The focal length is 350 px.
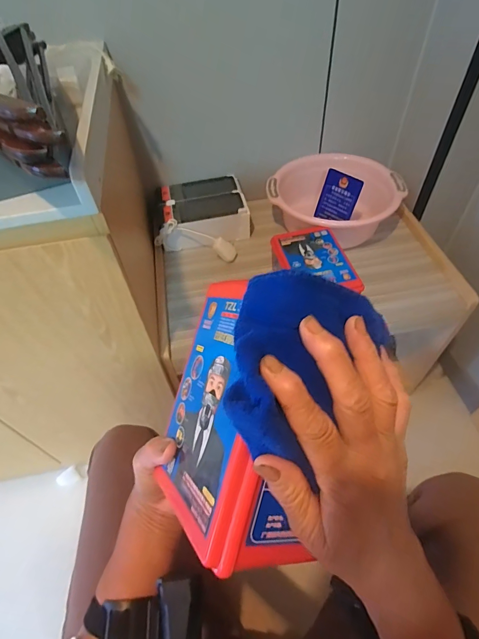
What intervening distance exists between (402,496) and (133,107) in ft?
2.891

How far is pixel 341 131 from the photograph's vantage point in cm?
95.4

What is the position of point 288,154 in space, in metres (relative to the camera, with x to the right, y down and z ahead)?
(0.131, -0.439, 0.942)

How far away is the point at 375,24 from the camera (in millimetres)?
789

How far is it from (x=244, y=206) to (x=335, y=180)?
22.8 centimetres

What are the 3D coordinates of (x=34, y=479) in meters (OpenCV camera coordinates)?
(-0.590, 0.461, 1.017)

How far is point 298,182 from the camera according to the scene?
0.911 m

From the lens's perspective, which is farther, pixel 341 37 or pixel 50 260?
pixel 341 37

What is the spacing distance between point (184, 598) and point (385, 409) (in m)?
0.253

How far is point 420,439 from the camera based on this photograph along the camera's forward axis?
47.82 inches

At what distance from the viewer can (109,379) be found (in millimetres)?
689

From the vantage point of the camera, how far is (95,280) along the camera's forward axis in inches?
20.03

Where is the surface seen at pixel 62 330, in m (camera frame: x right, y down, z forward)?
(-0.302, 0.019, 0.602)

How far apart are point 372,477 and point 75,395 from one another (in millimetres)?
671

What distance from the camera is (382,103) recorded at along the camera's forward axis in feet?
2.937

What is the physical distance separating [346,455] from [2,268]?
0.484 metres

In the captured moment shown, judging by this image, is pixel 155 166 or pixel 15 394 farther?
pixel 155 166

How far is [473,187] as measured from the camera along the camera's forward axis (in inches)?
36.62

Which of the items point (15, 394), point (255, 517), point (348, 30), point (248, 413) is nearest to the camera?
point (248, 413)

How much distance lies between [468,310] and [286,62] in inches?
27.72

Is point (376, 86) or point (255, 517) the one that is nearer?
point (255, 517)

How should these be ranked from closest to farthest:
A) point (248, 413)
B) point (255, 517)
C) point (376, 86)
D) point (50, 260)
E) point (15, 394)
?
point (248, 413)
point (255, 517)
point (50, 260)
point (15, 394)
point (376, 86)

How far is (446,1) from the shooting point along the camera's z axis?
753 millimetres
